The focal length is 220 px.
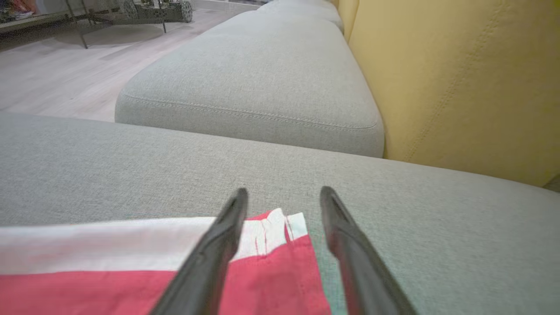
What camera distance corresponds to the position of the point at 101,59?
4.541ft

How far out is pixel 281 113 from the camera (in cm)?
40.2

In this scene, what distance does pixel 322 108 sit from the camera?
1.376 ft

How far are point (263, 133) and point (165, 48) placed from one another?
167.8 centimetres

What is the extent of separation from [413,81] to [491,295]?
338 millimetres

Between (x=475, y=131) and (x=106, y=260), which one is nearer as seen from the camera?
(x=106, y=260)

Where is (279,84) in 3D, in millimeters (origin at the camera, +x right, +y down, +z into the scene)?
(-1, -146, 443)

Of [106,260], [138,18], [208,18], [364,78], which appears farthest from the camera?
[208,18]

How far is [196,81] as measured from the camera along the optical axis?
1.424ft

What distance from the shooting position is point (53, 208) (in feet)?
0.556

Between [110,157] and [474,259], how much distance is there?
0.349 meters

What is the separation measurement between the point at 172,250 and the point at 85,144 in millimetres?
182

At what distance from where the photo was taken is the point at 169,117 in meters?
0.411

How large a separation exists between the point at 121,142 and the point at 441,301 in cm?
32.8

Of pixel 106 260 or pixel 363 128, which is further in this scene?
pixel 363 128

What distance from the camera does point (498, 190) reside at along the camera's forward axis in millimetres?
250

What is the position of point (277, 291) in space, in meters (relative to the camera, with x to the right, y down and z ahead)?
(-0.002, 0.087, 0.141)

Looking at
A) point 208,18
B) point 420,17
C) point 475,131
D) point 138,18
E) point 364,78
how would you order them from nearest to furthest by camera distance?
point 475,131
point 420,17
point 364,78
point 138,18
point 208,18

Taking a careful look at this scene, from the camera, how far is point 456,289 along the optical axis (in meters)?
0.153

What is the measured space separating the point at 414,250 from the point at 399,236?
0.015m

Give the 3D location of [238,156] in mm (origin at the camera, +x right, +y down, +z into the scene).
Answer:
(-46, 0, 243)

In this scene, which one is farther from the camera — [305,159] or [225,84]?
[225,84]

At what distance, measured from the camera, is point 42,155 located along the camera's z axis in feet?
0.707
